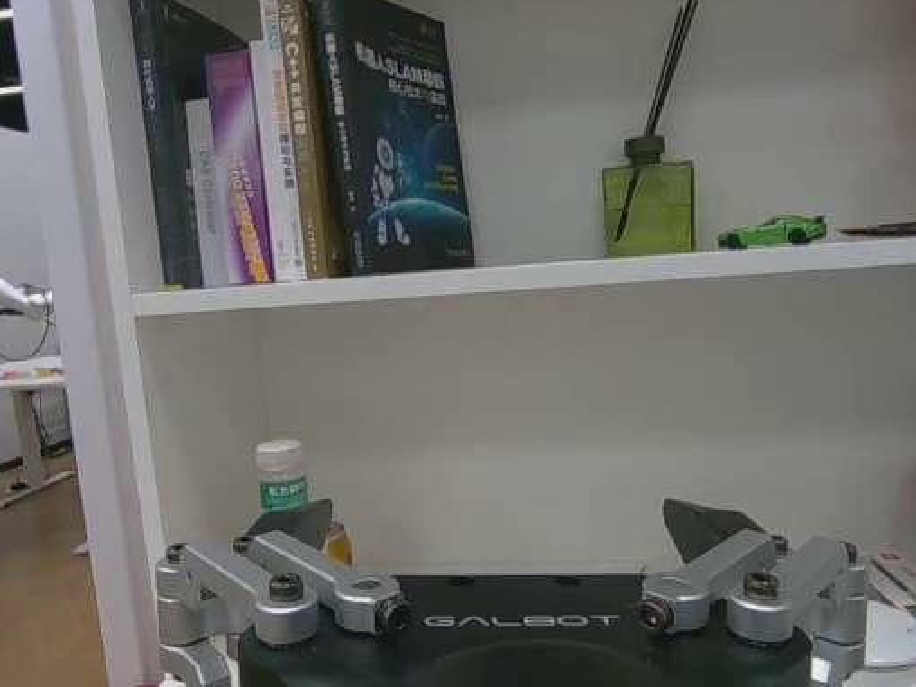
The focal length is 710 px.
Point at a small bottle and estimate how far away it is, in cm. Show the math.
Location: (650, 219)
Opposite edges: (604, 195), (693, 195)
Size in the image = 693 − 604 = 89 px
Actual size ≈ 8.5 cm
Distance from the camera = focal length × actual size / size in the image = 710 × 8.5 / 89 = 67.8 cm
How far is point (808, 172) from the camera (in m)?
0.721
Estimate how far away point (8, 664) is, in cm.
213.9
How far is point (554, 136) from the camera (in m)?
0.747
